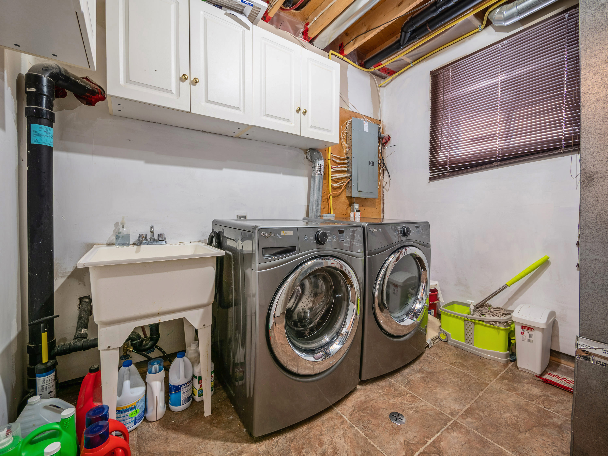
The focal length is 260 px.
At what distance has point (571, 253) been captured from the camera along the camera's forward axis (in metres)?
1.89

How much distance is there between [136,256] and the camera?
1.49 meters

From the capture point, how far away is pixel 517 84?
2.16 m

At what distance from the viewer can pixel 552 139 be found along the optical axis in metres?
1.96

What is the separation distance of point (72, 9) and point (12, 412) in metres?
1.71

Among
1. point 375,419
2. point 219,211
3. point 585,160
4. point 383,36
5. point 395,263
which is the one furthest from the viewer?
point 383,36

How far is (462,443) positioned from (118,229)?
2.29 metres

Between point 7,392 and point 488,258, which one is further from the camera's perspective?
point 488,258

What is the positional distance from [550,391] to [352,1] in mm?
3061

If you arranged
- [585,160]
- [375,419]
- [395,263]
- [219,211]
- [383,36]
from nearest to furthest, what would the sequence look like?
[585,160]
[375,419]
[395,263]
[219,211]
[383,36]

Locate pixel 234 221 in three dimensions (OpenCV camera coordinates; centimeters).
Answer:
(-44, -4, 164)

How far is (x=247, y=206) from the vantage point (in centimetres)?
223

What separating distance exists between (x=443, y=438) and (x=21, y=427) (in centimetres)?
181

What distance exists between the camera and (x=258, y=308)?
3.84ft

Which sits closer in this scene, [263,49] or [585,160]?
[585,160]

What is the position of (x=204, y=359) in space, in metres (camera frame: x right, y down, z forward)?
(-0.54, 0.71, 1.40)

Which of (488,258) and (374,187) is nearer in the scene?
(488,258)

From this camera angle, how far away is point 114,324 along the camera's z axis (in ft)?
3.75

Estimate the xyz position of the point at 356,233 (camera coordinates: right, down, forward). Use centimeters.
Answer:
(31, 3, 151)

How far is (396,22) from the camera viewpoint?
2.59 meters

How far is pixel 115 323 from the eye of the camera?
1.14 metres

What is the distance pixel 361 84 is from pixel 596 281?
2832mm

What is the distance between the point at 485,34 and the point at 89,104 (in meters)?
3.20
